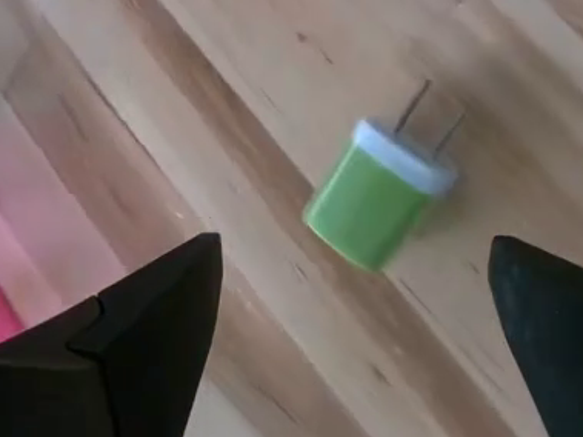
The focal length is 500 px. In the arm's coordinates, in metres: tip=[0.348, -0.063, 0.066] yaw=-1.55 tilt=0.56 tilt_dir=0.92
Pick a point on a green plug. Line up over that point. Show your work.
Green plug: pixel (380, 196)
Spot straight below the gripper: (392, 250)
Error right in the image ~ -0.002 m
Error up in the image ~ 0.014 m
Image right, in the arm's axes = (cos(yaw), sin(yaw)) = (cos(-1.55), sin(-1.55)) = (0.021, -1.000)
Image up, in the arm's axes = (-sin(yaw), cos(yaw)) = (1.000, 0.021)
Move = error right * image right + error up * image up = -0.002 * (0.021, -1.000) + 0.014 * (1.000, 0.021) = (0.014, 0.002) m
Target = tip + move = (0.348, -0.063) + (0.014, 0.002) = (0.362, -0.061) m
Distance to move = sqrt(0.014**2 + 0.002**2) = 0.014 m
Lined up already (within 0.02 m)? 0.014 < 0.02, so yes
